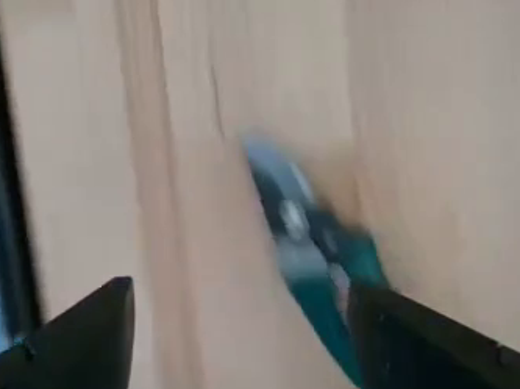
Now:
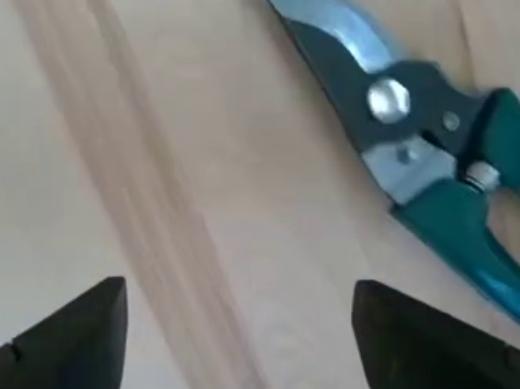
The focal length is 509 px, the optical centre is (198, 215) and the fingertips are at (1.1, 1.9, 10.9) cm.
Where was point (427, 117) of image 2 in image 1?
[316, 232]
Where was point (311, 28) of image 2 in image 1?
[264, 173]
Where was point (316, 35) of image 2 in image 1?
[265, 177]
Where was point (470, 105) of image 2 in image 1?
[342, 231]
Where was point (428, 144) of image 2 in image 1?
[312, 246]
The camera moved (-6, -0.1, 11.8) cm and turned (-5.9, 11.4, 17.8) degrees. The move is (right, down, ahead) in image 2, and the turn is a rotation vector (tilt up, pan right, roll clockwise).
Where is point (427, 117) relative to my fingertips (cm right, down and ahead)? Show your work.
Match in image 1: (316, 232)
Lens distortion: small
With the camera's turn undone = (316, 232) rotated by (5.9, -11.4, -17.8) degrees = (206, 160)
Disparity in x = 206 - 427 = -221 px
Pixels from centre = 206 - 198 = 8 px
Depth = (focal length * move right - pixels from centre * move ahead) / disparity = (509 * (-6) - 8 * 11.8) / (-221) = (-3054 - 94.4) / (-221) = -3148.4 / (-221) = 14.2 cm
Right of the camera = (x - centre x) * depth / focal length = (427 - 198) * 14.2 / 509 = 6.4 cm
Down from the camera = (y - centre y) * depth / focal length = (117 - 215) * 14.2 / 509 = -2.7 cm
From the fingertips = (right, down, depth) - fingertips = (6.4, -2.7, 14.2) - (1.1, 1.9, 10.9) = (5.3, -4.6, 3.3) cm
Between the fingers? no
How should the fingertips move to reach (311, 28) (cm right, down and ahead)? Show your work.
Match in image 1: (264, 173)
Lens distortion: small
With the camera's turn undone = (264, 173) rotated by (5.9, -11.4, -17.8) degrees = (140, 118)
Disparity in x = 140 - 311 = -171 px
Pixels from centre = 140 - 198 = -58 px
Depth = (focal length * move right - pixels from centre * move ahead) / disparity = (509 * (-6) - (-58) * 11.8) / (-171) = (-3054 - (-684.4)) / (-171) = -2369.6 / (-171) = 13.9 cm
Right of the camera = (x - centre x) * depth / focal length = (311 - 198) * 13.9 / 509 = 3.1 cm
Down from the camera = (y - centre y) * depth / focal length = (28 - 215) * 13.9 / 509 = -5.1 cm
From the fingertips = (right, down, depth) - fingertips = (3.1, -5.1, 13.9) - (1.1, 1.9, 10.9) = (2.0, -7.0, 3.0) cm
Between the fingers? no
